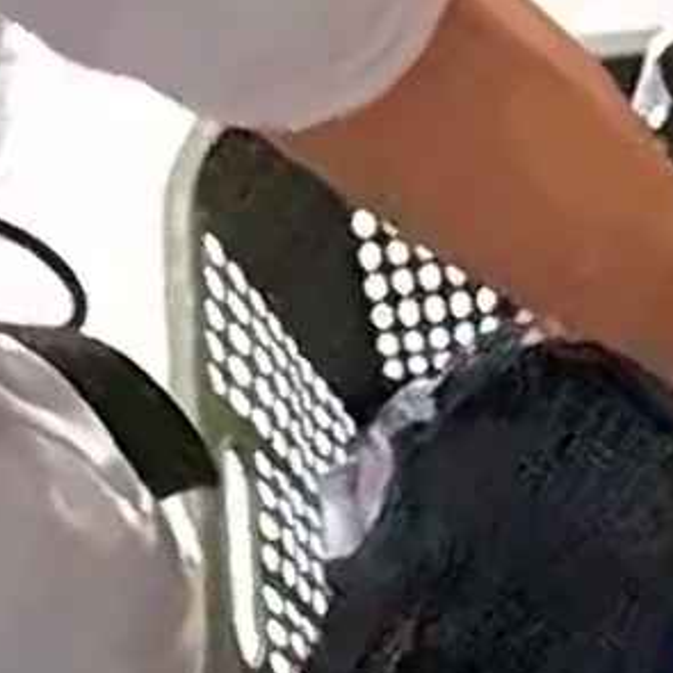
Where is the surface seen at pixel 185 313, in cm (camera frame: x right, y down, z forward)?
(-6.4, -0.9, 67.0)

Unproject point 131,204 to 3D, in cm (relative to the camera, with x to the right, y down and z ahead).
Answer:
(-8.3, -5.3, 65.0)

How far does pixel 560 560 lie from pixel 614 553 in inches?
1.03

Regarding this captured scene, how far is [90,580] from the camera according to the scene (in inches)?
18.74

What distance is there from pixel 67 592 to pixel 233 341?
0.249 metres

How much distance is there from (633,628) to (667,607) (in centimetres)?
1.8

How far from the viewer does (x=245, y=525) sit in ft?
2.151

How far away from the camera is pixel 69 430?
47.7 cm

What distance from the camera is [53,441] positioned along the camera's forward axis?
46.6 cm

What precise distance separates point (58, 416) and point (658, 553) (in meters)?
0.316

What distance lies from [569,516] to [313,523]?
13.6 cm

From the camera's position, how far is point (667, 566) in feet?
2.228

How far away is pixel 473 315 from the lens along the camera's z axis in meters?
0.867

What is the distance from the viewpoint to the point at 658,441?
68.7cm

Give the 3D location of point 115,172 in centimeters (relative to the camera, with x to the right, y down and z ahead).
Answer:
(-8.9, -6.6, 64.5)

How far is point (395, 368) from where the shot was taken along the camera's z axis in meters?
0.894

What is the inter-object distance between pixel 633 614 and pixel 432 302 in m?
0.239

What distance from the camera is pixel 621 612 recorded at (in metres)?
0.684
